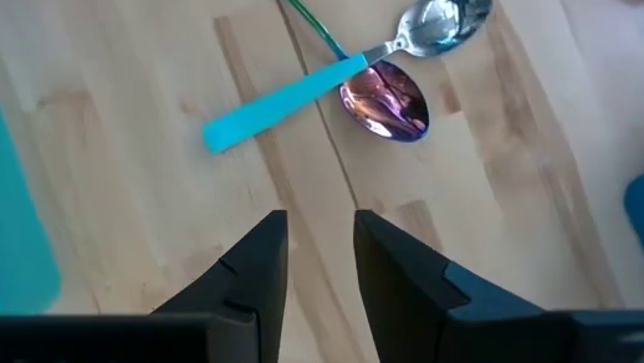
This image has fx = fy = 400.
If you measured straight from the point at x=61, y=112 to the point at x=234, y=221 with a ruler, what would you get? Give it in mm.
Approximately 129 millimetres
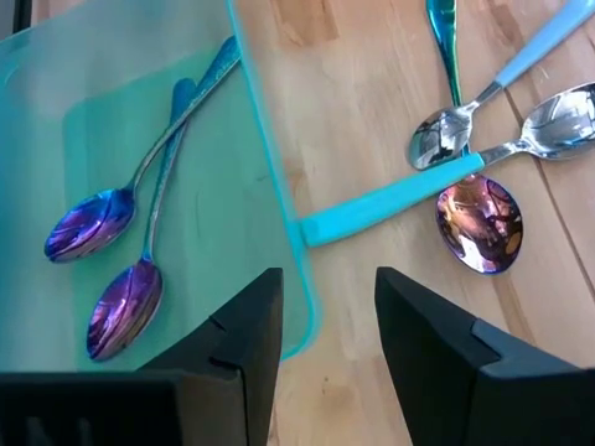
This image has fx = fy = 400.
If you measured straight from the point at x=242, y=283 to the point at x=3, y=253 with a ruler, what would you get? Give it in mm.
Approximately 186 millimetres
